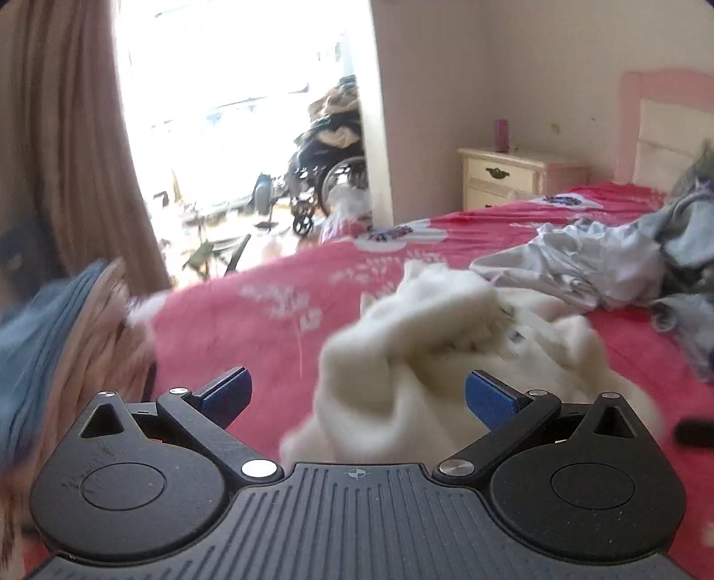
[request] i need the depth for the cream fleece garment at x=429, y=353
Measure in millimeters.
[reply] 232
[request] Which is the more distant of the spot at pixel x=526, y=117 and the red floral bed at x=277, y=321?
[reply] spot at pixel x=526, y=117
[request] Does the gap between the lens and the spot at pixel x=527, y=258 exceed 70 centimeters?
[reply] no
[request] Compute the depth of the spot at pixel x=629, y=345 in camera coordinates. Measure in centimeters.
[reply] 29.3
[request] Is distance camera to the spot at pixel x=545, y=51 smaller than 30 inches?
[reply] no
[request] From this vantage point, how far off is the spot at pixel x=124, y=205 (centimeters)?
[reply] 119.9
